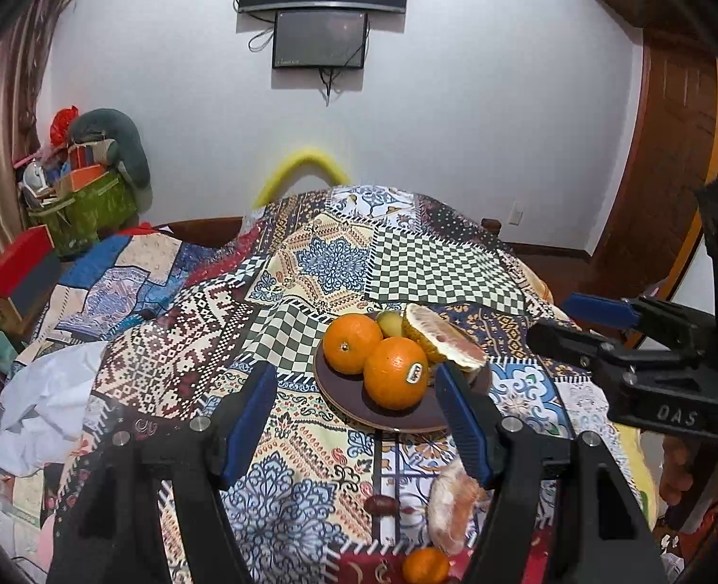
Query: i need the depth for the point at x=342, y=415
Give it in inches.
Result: I'd estimate 10.3 in.
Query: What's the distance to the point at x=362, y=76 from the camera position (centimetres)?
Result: The point at x=362, y=76 sits about 106.6 cm away.
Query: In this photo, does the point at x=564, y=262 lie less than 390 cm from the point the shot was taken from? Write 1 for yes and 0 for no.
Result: 1
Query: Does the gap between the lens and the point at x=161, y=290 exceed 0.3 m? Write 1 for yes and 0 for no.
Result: 1
